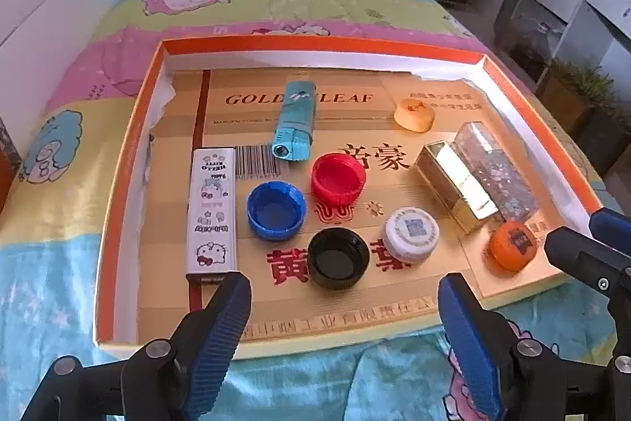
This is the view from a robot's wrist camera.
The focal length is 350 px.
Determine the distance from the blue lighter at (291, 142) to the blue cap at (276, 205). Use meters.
About 0.04 metres apart.
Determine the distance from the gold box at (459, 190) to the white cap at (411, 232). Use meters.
About 0.04 metres apart.
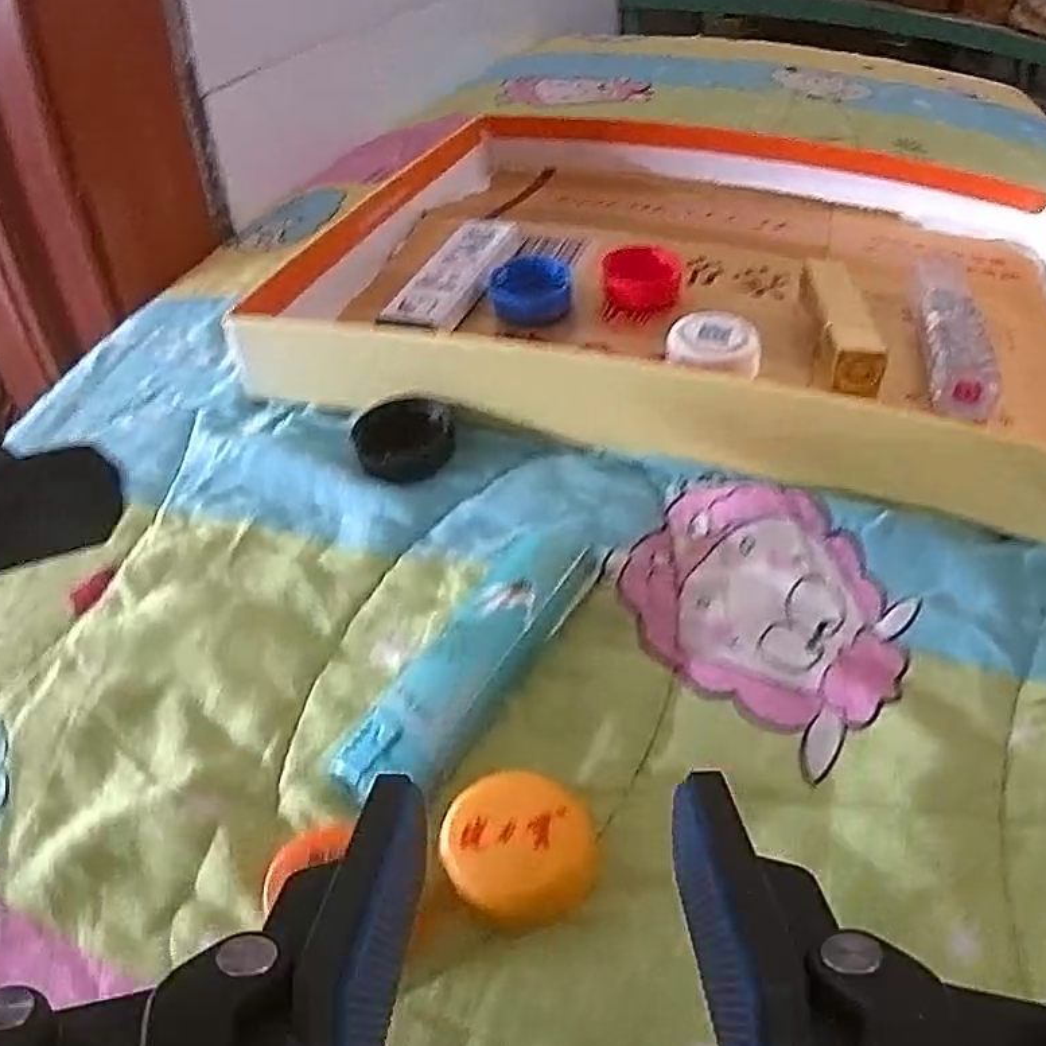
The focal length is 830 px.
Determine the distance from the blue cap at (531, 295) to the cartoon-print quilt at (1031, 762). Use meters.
About 0.23 metres apart.
